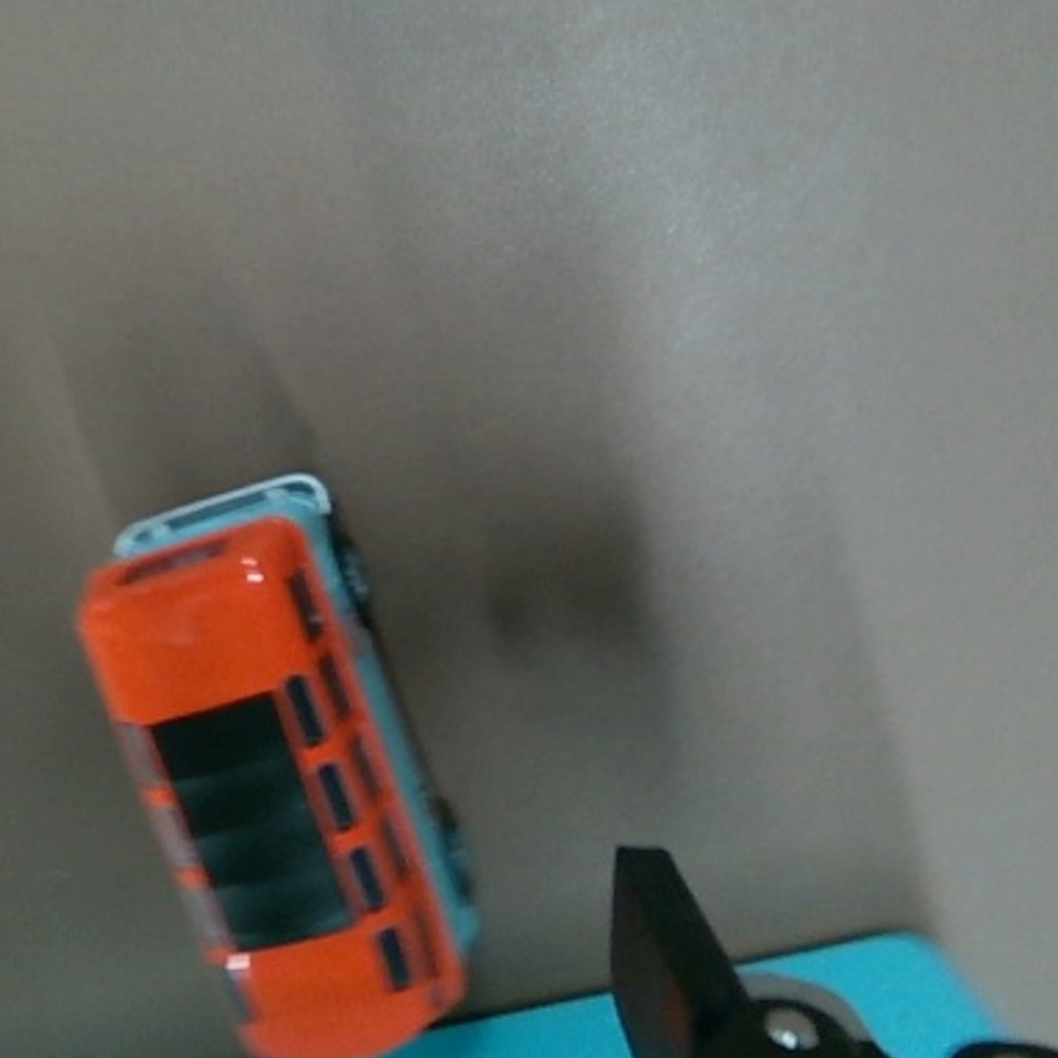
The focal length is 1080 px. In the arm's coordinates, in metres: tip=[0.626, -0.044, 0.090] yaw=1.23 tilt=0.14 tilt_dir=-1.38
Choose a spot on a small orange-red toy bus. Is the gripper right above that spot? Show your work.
Small orange-red toy bus: pixel (301, 823)
Spot straight below the gripper: (341, 771)
Offset right in the picture: about -0.008 m
Offset up in the picture: about -0.010 m
Picture right, in the arm's axes = (cos(yaw), sin(yaw)) = (cos(1.23), sin(1.23)) = (0.334, 0.942)
Picture up, in the arm's axes = (-sin(yaw), cos(yaw)) = (-0.942, 0.334)
Move = offset right * picture right + offset up * picture up = -0.008 * (0.334, 0.942) + (-0.010) * (-0.942, 0.334) = (0.007, -0.011) m
New position = tip + move = (0.626, -0.044) + (0.007, -0.011) = (0.633, -0.055) m
Distance to move = sqrt(0.007^2 + (-0.011)^2) = 0.013 m
Lined up (within 0.02 m)? 0.013 < 0.02, so yes
